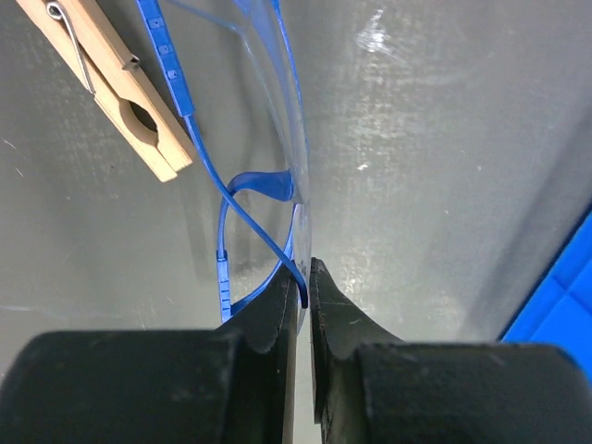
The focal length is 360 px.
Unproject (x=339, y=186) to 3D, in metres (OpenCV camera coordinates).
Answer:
(0.018, -0.017, 0.174)

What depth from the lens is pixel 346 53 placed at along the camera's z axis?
0.140 metres

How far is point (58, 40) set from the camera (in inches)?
4.37

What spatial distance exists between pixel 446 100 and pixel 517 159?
0.190 ft

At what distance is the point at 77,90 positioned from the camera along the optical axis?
130 mm

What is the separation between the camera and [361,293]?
22.1 cm

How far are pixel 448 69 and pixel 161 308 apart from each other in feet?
0.604

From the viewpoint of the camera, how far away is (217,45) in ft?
0.428

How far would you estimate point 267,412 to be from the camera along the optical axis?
57 mm

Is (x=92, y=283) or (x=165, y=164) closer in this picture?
(x=165, y=164)

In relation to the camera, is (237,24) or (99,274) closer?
(237,24)

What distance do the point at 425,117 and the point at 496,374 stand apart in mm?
149

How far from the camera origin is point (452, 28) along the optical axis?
0.465 ft

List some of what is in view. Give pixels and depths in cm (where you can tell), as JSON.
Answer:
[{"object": "blue ring", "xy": [262, 181]}, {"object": "wooden clothespin", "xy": [111, 88], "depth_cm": 12.1}]

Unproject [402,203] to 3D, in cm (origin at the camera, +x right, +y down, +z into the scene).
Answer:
(5.3, -1.0, 18.7)

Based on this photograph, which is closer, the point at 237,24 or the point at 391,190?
the point at 237,24

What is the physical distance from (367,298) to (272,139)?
0.120 m

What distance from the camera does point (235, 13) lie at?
12.6 cm
